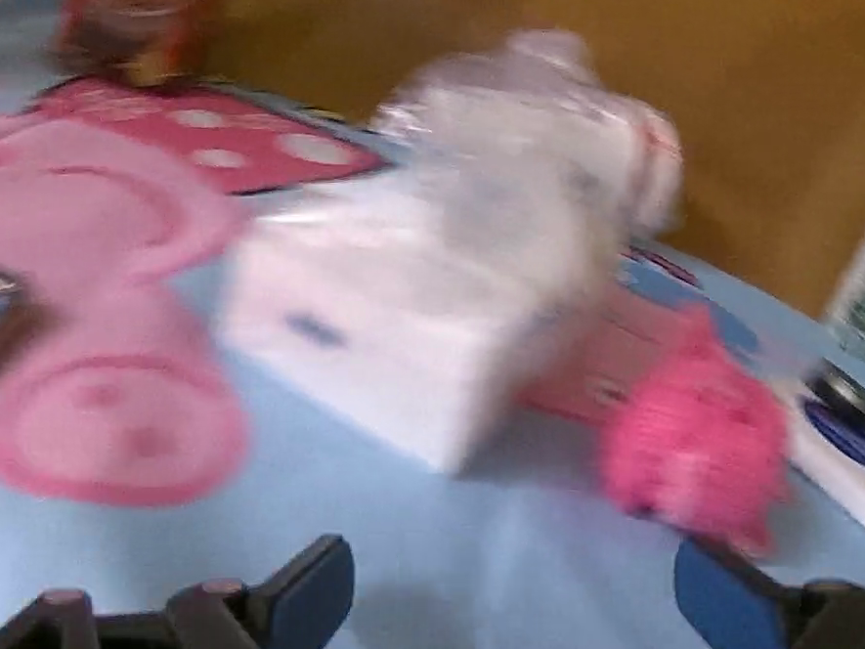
Question: Does the toy located at (699, 446) surpass 4 inches in width?
Answer: no

Question: From where this photo was taken, how far away is the toy located at (699, 446)?
Answer: 8.1 inches

